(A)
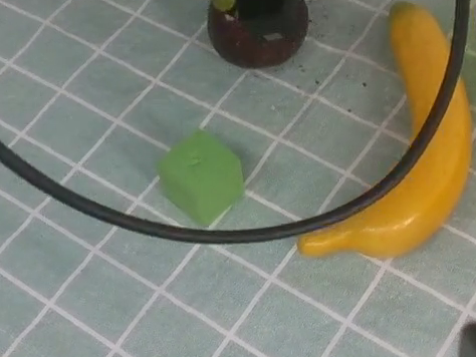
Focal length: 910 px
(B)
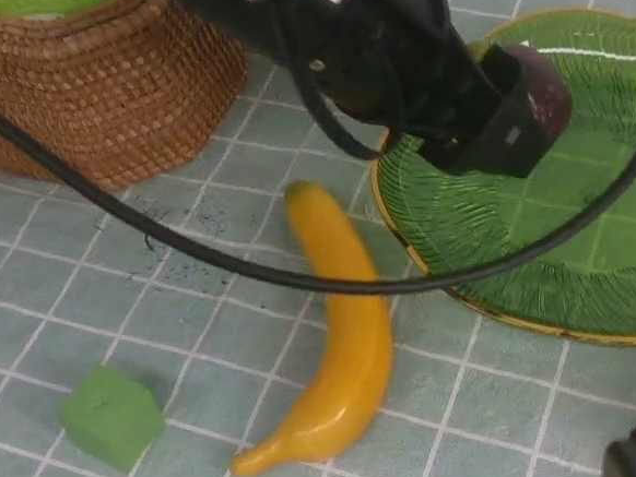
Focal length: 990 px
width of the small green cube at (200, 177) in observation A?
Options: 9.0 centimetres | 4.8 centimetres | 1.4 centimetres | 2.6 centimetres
4.8 centimetres
